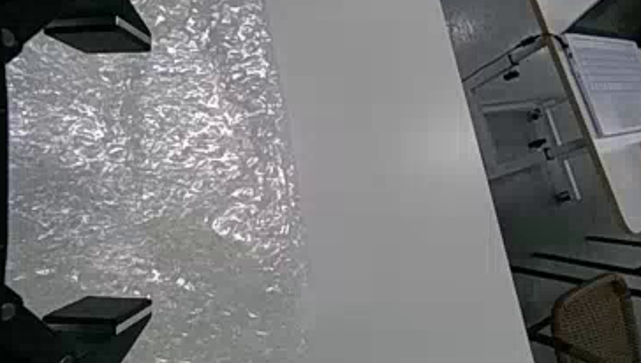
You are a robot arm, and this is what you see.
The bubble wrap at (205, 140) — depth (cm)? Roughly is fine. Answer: 25 centimetres
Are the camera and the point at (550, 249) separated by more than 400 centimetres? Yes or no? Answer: no
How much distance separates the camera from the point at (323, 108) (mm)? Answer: 337 millimetres
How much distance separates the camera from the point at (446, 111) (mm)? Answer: 409 millimetres
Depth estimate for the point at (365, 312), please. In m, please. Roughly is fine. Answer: 0.31 metres
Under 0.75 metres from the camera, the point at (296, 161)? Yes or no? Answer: yes
